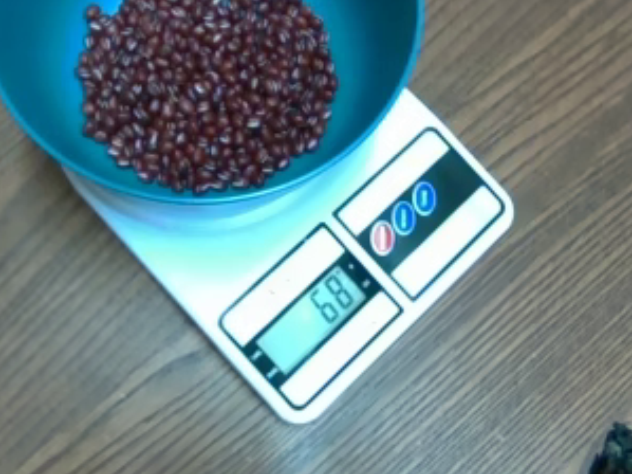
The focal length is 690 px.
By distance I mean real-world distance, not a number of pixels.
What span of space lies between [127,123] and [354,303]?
5.06 inches

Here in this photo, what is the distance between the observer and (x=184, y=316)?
322 millimetres

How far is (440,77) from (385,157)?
70 mm

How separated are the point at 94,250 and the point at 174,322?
2.07 inches

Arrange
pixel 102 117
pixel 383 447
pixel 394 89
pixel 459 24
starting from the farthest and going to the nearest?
pixel 459 24
pixel 383 447
pixel 102 117
pixel 394 89

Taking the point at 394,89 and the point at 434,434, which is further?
the point at 434,434

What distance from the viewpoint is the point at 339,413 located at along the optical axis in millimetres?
318

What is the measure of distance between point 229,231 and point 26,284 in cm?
10.2

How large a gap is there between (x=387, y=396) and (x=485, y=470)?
55mm

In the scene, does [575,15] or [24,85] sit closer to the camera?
[24,85]

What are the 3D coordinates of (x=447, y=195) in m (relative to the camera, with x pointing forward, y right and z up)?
(0.333, 0.062, 0.020)

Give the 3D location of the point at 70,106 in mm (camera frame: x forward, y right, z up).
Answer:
(292, -107, 57)

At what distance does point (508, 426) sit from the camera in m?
0.326

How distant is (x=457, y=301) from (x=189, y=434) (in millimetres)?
142

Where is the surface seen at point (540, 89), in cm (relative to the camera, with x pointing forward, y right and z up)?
(37.4, 11.9, 7.9)

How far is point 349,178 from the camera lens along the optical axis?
0.324m

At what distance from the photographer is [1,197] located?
327 millimetres

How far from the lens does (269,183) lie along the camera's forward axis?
297 millimetres

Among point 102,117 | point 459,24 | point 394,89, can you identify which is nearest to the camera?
point 394,89

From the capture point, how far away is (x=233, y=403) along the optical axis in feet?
1.029

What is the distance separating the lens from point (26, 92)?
260mm

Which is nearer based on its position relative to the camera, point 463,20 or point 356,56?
point 356,56

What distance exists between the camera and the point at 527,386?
0.332m
